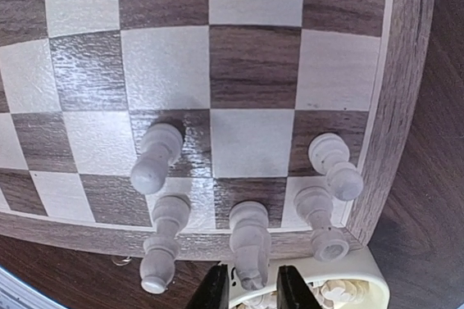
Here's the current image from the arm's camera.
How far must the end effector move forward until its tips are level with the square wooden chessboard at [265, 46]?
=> around 1.2 inches
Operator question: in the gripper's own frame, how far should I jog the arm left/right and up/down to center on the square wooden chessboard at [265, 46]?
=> right: 0.2 inches / up: 3.0 inches
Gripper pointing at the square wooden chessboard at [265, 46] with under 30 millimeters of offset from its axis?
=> no
